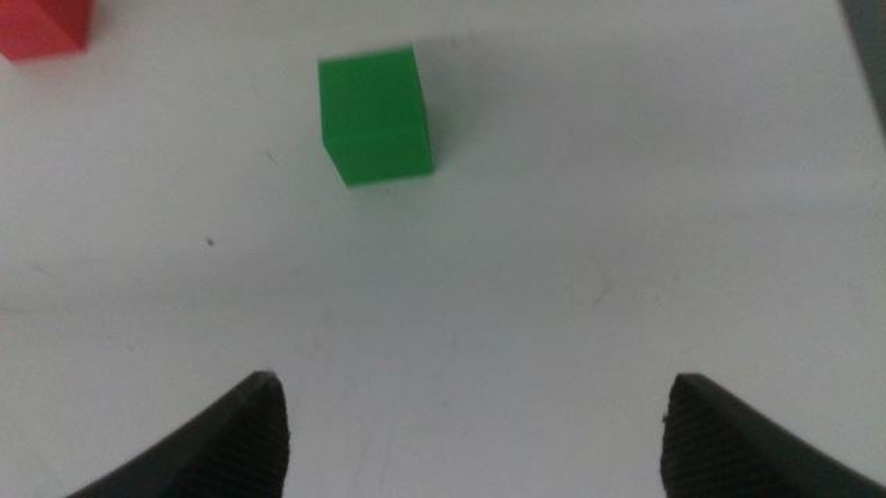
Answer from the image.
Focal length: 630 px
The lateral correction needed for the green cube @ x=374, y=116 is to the left.
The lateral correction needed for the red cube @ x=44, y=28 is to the left.
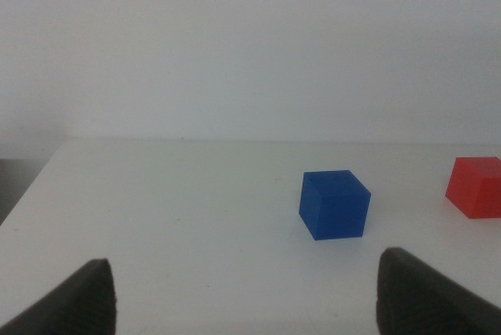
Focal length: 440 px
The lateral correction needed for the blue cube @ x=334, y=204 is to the right.
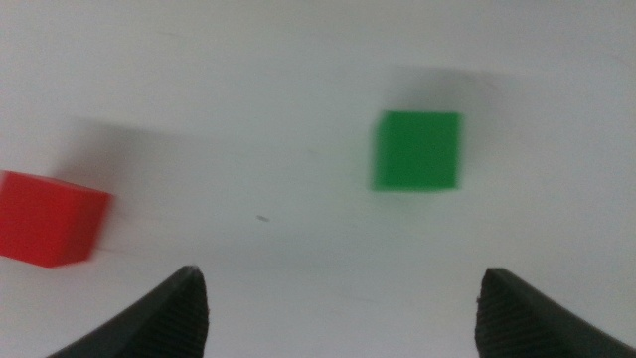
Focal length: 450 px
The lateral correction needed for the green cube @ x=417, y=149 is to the right.
